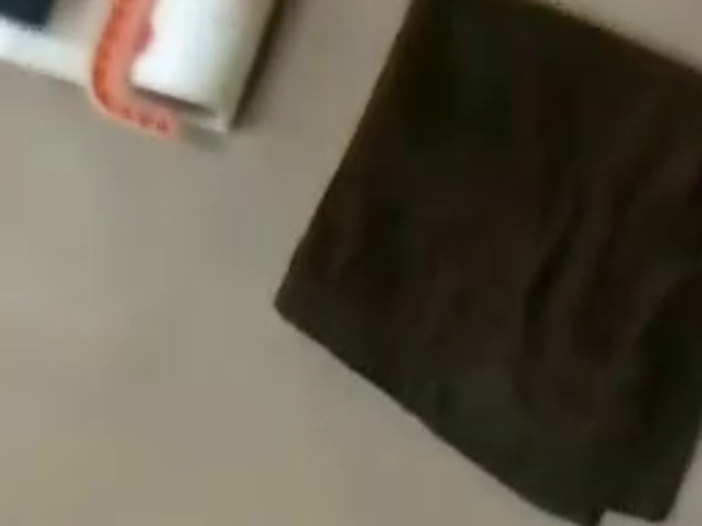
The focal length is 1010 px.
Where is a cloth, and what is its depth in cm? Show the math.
Position in the image: (527, 254)
Edge pixels: (455, 443), (636, 45)
Apparent span = sqrt((636 - 455)**2 + (443 - 45)**2) = 437 px
Physical span ~ 16.1 cm
Depth = focal length * physical span / apparent span = 1010 * 16.1 / 437 = 37.2 cm
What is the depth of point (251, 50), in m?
0.430
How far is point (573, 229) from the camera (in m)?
0.343
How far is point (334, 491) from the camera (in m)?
0.404
